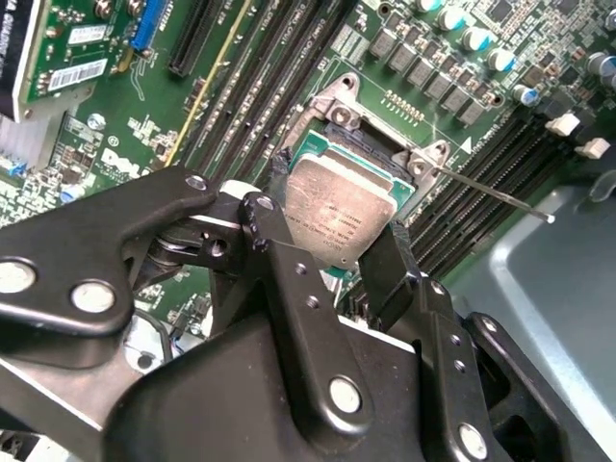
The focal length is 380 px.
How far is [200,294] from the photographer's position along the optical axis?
0.788 ft

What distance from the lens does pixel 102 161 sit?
0.197 m

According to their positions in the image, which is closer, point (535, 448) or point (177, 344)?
point (535, 448)

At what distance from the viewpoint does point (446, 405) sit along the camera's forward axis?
73 millimetres

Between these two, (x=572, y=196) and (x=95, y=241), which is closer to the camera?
(x=95, y=241)

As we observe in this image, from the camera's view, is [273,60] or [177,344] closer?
[273,60]

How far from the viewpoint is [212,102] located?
7.00 inches

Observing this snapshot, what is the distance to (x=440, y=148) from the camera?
0.186 m

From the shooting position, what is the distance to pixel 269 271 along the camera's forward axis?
0.284ft

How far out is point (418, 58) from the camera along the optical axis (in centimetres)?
16.4

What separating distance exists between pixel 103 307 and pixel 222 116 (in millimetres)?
137

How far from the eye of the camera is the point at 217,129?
0.184m

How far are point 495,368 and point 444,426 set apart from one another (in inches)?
1.83

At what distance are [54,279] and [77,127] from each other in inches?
6.26

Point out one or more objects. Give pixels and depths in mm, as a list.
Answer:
- thin locking lever (491, 192): 148 mm
- cpu (337, 206): 139 mm

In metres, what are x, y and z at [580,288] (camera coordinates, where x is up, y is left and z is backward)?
(-0.026, -0.119, -0.163)

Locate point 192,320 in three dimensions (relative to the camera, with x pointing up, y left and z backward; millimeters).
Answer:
(-61, 75, -252)

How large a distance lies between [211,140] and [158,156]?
3.1 centimetres
